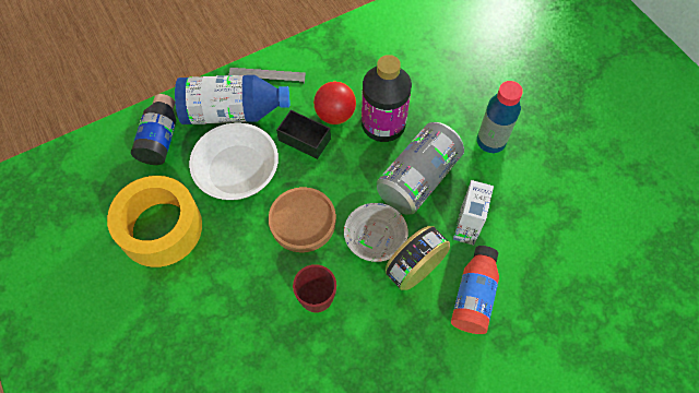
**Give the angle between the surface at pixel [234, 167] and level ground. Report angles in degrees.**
0 degrees

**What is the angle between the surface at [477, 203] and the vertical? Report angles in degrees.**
90 degrees

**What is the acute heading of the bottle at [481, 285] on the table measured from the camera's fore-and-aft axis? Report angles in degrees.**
18 degrees

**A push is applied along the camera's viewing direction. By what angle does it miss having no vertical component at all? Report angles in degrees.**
64 degrees

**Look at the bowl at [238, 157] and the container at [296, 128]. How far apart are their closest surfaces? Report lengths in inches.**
0.7 inches

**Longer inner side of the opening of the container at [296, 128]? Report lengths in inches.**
2.5 inches

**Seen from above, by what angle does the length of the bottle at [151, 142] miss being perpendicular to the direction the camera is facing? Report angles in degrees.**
83 degrees

